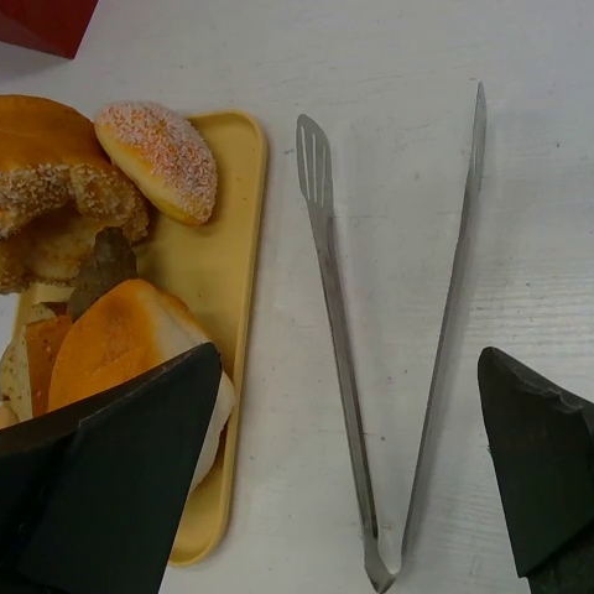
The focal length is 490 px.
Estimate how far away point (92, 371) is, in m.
0.240
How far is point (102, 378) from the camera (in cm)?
23.8
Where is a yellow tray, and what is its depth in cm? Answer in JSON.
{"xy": [203, 265], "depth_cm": 34.5}
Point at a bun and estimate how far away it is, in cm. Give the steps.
Position in the image: (149, 139)
Endpoints: (115, 103), (212, 207)
Size in the image = √((212 − 115)² + (207 − 103)²) = 142 px
Physical size ≈ 9.1 cm
Distance = focal length × physical size ÷ size in the image = 490 × 9.1 ÷ 142 = 31.4 cm
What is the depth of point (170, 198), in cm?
30.8
